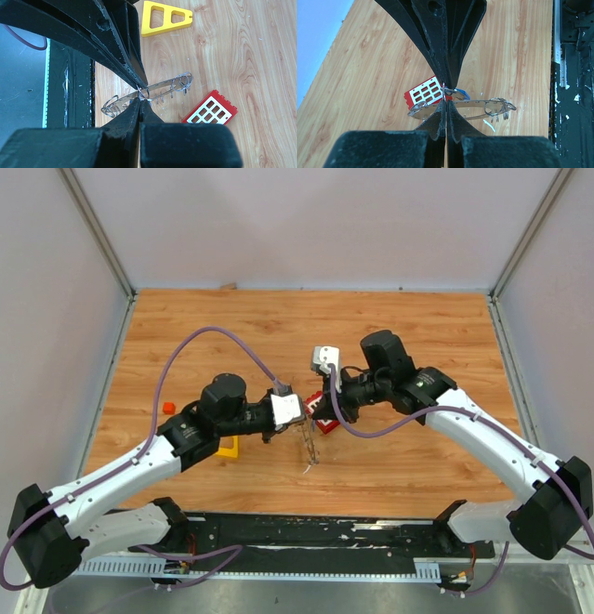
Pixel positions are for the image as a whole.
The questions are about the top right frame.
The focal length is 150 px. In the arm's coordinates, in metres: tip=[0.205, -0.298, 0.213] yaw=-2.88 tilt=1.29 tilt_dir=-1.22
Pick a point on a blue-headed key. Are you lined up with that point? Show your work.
Blue-headed key: pixel (463, 93)
Going straight down, the gripper lands at: (474, 127)
Gap right in the image ≈ 0.014 m, ignoring height (the point only appears left of the landing spot because of the viewpoint)
Gap up in the image ≈ 0.014 m
Image right, in the arm's axes = (cos(yaw), sin(yaw)) = (cos(-2.88), sin(-2.88)) = (-0.966, -0.259)
Image up, in the arm's axes = (-sin(yaw), cos(yaw)) = (0.259, -0.966)
Move = gap right * image right + gap up * image up = 0.014 * (-0.966, -0.259) + 0.014 * (0.259, -0.966) = (-0.010, -0.017) m
Goal = tip + move = (0.205, -0.298) + (-0.010, -0.017) = (0.195, -0.315) m
Distance to move = sqrt((-0.010)^2 + (-0.017)^2) = 0.01972 m
Lined up (within 0.02 m)? 0.01972 < 0.02, so yes
